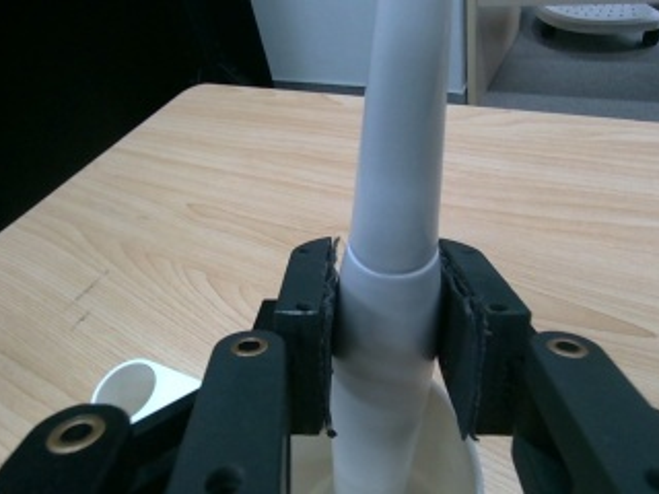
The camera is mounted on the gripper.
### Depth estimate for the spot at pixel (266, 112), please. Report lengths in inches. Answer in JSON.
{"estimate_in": 17.8}

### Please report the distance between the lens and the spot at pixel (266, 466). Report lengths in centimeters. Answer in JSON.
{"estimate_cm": 4.9}

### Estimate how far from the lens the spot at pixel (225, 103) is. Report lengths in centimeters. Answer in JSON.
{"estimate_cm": 48.6}

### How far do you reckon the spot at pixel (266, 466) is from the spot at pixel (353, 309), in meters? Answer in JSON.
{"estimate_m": 0.041}

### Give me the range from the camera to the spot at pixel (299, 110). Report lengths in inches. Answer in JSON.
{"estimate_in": 17.5}

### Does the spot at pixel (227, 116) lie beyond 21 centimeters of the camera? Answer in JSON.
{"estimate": true}

